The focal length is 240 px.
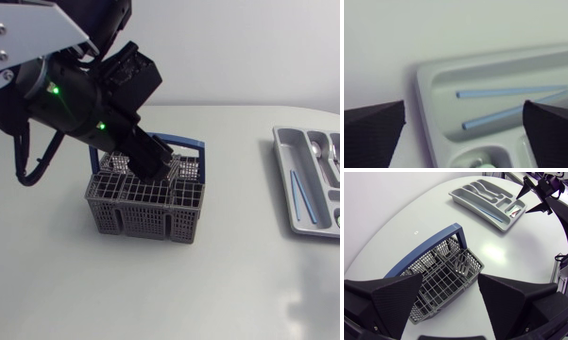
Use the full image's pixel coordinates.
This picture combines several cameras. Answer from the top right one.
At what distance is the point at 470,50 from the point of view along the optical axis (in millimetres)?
296

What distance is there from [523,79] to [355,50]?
21.1 centimetres

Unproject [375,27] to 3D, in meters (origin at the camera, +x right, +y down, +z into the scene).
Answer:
(-0.095, -0.064, 0.262)

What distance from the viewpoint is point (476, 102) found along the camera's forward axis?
0.270 metres

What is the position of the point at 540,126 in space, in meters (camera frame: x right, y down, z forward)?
(0.033, 0.018, 0.090)

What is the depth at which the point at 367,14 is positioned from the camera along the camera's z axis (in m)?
0.264

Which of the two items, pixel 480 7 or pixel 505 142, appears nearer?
pixel 505 142

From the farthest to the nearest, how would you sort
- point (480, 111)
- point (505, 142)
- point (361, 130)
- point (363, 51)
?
point (480, 111), point (363, 51), point (505, 142), point (361, 130)

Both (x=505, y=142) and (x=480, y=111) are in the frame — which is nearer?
(x=505, y=142)

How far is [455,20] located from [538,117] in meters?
0.238

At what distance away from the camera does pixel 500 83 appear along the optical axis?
287mm

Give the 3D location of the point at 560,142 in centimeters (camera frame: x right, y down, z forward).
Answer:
(3.5, 2.1, 7.5)

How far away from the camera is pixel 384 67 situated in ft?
0.817

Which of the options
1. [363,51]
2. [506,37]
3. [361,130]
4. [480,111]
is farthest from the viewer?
[506,37]

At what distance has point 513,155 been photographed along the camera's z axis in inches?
8.58

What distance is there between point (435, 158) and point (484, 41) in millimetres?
172

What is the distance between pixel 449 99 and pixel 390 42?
94 millimetres

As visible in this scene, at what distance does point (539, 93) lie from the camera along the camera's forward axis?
30.7 centimetres

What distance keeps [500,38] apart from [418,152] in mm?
190

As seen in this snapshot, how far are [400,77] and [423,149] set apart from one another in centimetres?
8.0

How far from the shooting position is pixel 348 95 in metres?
0.224

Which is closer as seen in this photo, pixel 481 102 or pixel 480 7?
pixel 481 102

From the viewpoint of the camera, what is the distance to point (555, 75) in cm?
32.8
